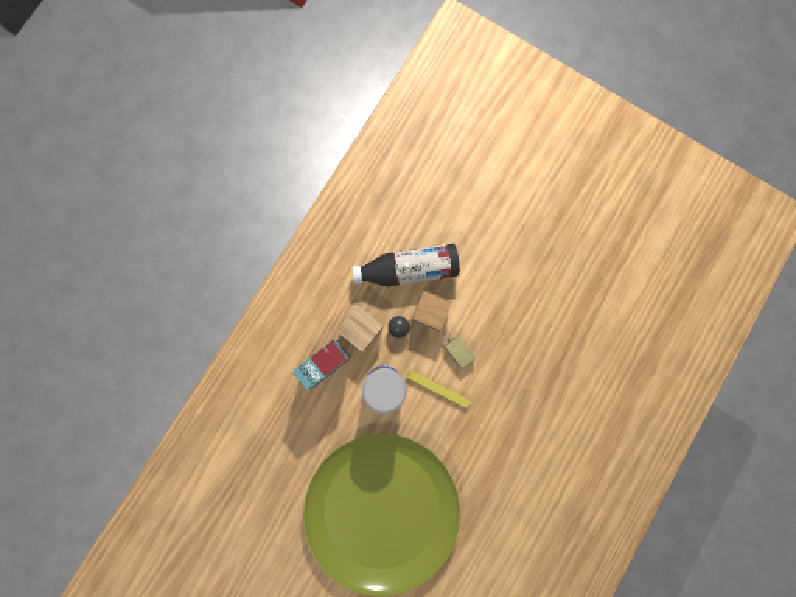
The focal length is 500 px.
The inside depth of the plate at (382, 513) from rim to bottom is 22 mm.
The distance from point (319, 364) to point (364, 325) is 103 mm.
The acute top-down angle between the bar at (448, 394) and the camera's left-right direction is 27°.
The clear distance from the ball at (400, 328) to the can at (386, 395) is 49 mm.
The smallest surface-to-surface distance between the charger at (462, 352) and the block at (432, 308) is 12 mm.
